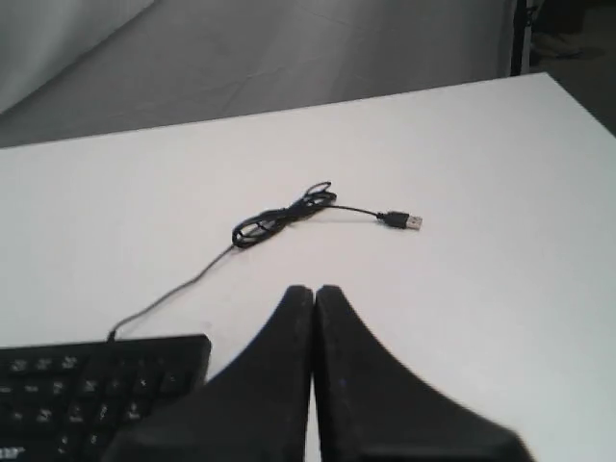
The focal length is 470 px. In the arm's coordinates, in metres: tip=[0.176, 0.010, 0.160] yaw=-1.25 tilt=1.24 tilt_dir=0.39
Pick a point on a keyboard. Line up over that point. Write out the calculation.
Keyboard: at (69, 397)
Spot straight below the gripper: below the picture
Error right in the picture ~ -0.177 m
Error up in the picture ~ 0.088 m
Picture right, in the arm's axes = (cos(yaw), sin(yaw)) = (cos(-1.25), sin(-1.25)) = (0.315, -0.949)
Picture up, in the arm's axes = (-sin(yaw), cos(yaw)) = (0.949, 0.315)
Move = error right * picture right + error up * picture up = -0.177 * (0.315, -0.949) + 0.088 * (0.949, 0.315) = (0.028, 0.196) m
Target = tip + move = (0.176, 0.010) + (0.028, 0.196) = (0.204, 0.206) m
Length of the move = sqrt(0.028**2 + 0.196**2) = 0.198 m
Lined up already (within 0.02 m)? 0.198 >= 0.02, so no
